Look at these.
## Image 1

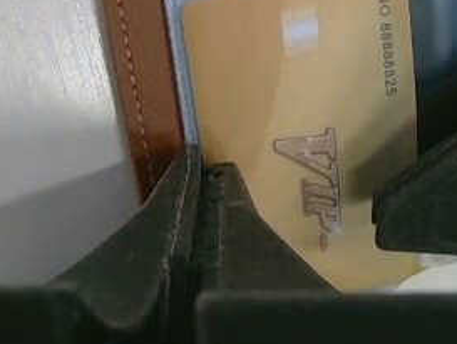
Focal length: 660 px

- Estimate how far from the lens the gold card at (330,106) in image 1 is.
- ~153 millimeters.
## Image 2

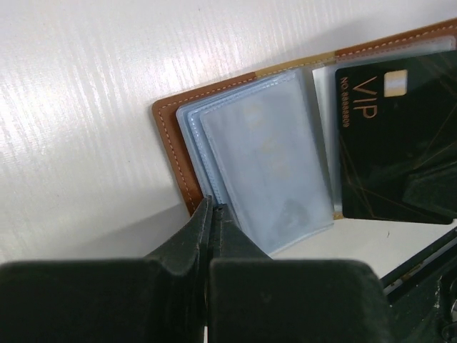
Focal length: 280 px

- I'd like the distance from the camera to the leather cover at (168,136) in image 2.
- ~140 millimeters.
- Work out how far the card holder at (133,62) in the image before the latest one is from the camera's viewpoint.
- ~138 millimeters.
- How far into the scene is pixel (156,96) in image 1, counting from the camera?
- ~142 millimeters.
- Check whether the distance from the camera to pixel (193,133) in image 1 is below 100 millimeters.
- Nope.
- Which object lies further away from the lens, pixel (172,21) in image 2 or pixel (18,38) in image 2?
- Pixel (172,21) in image 2.
